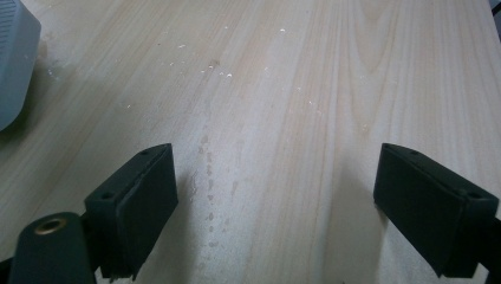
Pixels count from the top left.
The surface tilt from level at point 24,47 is 82°.
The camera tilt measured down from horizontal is 61°.
